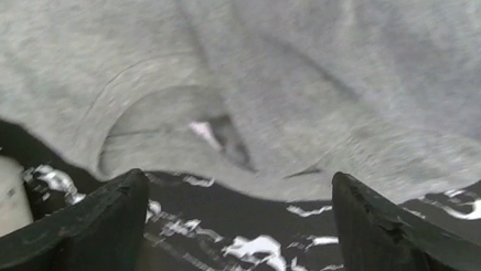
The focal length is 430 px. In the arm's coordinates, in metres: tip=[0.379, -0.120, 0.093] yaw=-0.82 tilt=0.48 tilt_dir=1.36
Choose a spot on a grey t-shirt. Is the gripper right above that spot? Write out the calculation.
Grey t-shirt: pixel (381, 17)
Spot straight below the gripper: (288, 94)
Gap right in the image ~ 0.039 m
Gap up in the image ~ 0.043 m
Image right, in the arm's axes = (cos(yaw), sin(yaw)) = (cos(-0.82), sin(-0.82)) = (0.682, -0.731)
Image up, in the arm's axes = (-sin(yaw), cos(yaw)) = (0.731, 0.682)
Move = gap right * image right + gap up * image up = 0.039 * (0.682, -0.731) + 0.043 * (0.731, 0.682) = (0.058, 0.001) m
Goal = tip + move = (0.379, -0.120) + (0.058, 0.001) = (0.437, -0.119) m
Length of the move = sqrt(0.058**2 + 0.001**2) = 0.058 m
Lined up (within 0.02 m)? 0.058 >= 0.02, so no
